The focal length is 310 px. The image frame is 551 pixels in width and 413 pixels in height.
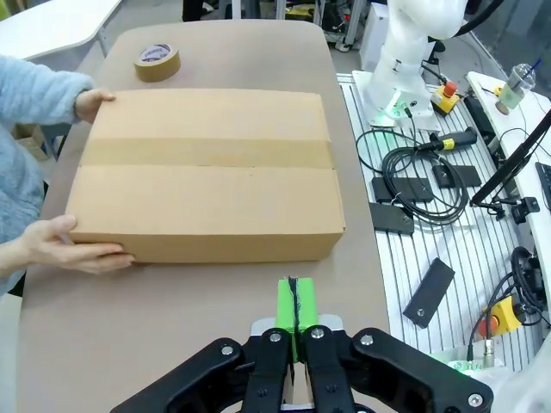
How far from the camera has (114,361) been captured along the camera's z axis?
366mm

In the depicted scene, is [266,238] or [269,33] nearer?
[266,238]

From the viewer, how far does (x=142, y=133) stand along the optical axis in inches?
15.98

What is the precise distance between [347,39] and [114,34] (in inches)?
82.67

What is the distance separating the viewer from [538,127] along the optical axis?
0.400 meters

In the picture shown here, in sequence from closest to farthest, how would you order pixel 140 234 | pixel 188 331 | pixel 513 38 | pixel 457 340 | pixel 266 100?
pixel 140 234, pixel 188 331, pixel 266 100, pixel 457 340, pixel 513 38

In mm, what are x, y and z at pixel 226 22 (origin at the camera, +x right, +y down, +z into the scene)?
(-136, -537, 773)

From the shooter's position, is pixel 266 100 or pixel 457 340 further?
pixel 457 340

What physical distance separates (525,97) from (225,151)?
1194mm

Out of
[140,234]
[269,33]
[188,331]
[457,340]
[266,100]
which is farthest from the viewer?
[269,33]

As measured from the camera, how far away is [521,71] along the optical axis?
2.179ft

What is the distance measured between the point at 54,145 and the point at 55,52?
0.717 metres

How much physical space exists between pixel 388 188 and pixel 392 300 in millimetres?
257

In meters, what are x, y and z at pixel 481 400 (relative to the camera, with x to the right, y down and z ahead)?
(0.059, 0.055, 0.063)

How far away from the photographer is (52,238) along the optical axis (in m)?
0.323

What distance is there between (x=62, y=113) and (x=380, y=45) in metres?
2.064

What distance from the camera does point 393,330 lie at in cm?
55.7

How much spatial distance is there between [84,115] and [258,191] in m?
0.344

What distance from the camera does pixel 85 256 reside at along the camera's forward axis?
0.343 m

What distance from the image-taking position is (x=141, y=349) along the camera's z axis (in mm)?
380

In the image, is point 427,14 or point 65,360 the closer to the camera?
point 65,360

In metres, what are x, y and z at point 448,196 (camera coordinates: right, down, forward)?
(0.442, -0.035, 0.709)

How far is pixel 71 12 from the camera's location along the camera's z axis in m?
0.888
